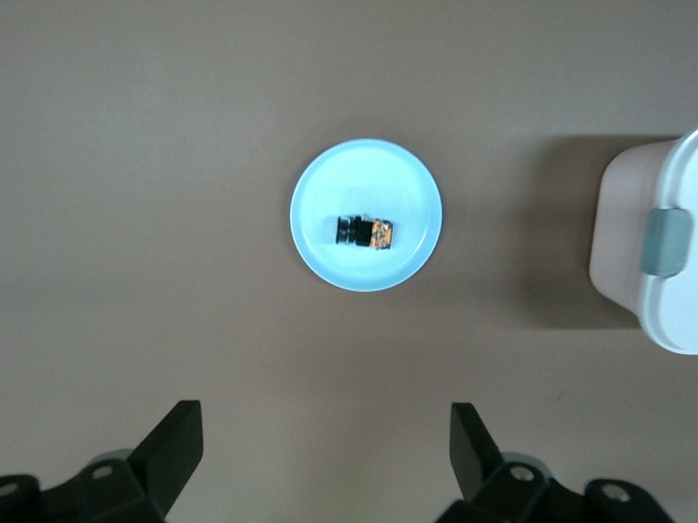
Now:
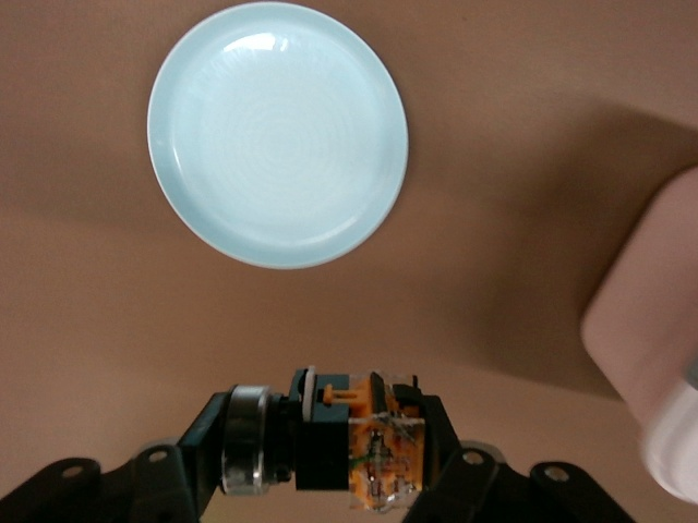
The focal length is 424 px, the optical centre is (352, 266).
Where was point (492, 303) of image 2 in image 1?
[523, 279]
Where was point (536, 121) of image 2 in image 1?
[509, 159]
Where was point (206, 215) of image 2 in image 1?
[330, 269]
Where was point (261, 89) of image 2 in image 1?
[347, 188]
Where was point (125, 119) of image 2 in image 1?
[274, 225]
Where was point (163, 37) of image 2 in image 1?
[288, 176]
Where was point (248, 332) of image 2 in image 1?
[368, 342]
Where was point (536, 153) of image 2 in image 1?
[516, 176]
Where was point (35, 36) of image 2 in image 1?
[223, 195]
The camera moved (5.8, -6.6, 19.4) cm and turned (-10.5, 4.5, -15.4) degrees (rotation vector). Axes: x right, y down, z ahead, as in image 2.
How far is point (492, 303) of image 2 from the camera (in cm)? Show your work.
In image 1: (523, 279)
Lens distortion: small
Corrected for the turn = (523, 279) rotated by (10.5, -4.5, 15.4) degrees = (487, 242)
Parallax in y = 242 − 303 = -61 px
Pixels from centre = 242 − 266 = -24 px
Depth = (focal length × move down − pixels from centre × move ahead) ÷ parallax = (424 × (-6.6) − (-24) × 19.4) ÷ (-61) = (-2798.4 − (-465.6)) ÷ (-61) = -2332.8 ÷ (-61) = 38.2 cm
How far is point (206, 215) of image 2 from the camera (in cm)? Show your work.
In image 1: (330, 269)
Lens distortion: small
Corrected for the turn = (330, 269) rotated by (10.5, -4.5, 15.4) degrees = (307, 180)
Parallax in x = 307 − 206 = 101 px
Pixels from centre = 307 − 352 = -45 px
Depth = (focal length × move right − pixels from centre × move ahead) ÷ parallax = (424 × 5.8 − (-45) × 19.4) ÷ 101 = (2459.2 − (-873)) ÷ 101 = 3332.2 ÷ 101 = 33.0 cm
